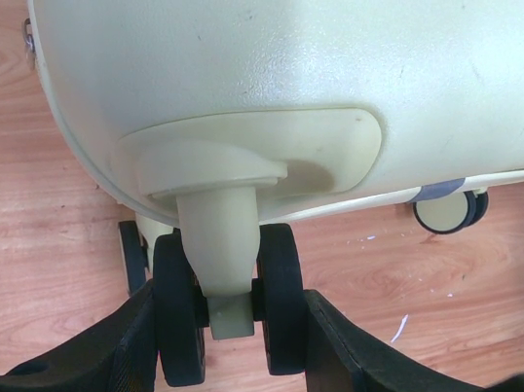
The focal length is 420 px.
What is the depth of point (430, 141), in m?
0.131
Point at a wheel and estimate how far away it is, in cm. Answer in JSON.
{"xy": [177, 296], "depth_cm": 12.5}
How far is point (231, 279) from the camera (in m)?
0.124
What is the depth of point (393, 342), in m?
0.443
